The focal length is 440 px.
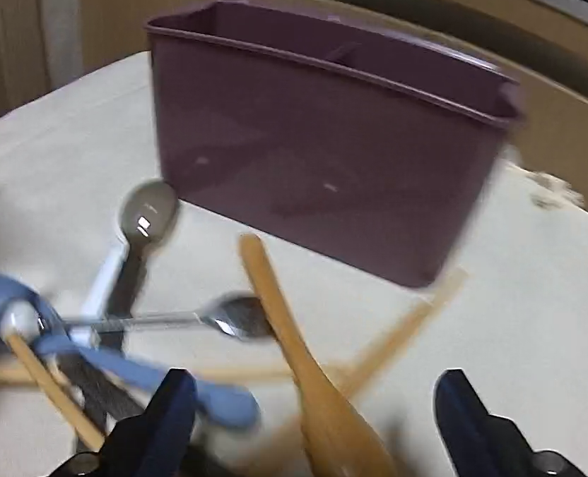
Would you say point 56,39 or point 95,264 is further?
point 56,39

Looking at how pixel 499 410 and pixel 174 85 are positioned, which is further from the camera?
pixel 174 85

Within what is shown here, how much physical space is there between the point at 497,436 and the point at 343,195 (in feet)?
0.470

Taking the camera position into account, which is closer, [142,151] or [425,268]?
[425,268]

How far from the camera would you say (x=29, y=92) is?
511mm

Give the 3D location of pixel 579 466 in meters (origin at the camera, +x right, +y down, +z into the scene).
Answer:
(0.134, 0.106, 0.151)

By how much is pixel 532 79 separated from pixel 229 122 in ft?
0.719

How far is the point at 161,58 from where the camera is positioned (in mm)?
200

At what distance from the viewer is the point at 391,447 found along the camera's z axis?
0.159 metres

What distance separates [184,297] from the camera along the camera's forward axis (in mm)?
205

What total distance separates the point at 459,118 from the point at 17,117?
0.357 m

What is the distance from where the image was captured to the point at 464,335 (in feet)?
0.669

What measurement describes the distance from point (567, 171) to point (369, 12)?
0.199 metres

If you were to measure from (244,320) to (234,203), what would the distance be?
2.79 inches

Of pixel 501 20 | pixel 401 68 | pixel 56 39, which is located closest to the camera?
pixel 401 68

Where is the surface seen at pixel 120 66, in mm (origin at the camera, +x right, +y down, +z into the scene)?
(-179, -178, 398)

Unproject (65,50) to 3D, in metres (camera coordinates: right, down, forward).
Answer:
(-0.336, -0.279, 0.532)

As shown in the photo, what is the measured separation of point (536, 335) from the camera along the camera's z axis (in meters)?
0.206

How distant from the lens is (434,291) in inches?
8.77

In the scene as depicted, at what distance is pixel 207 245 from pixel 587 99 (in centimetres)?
27.8

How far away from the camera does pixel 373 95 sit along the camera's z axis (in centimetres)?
16.7

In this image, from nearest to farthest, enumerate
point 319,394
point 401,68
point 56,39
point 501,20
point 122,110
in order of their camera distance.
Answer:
point 319,394 < point 401,68 < point 501,20 < point 122,110 < point 56,39

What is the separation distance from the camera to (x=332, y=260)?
0.232 metres
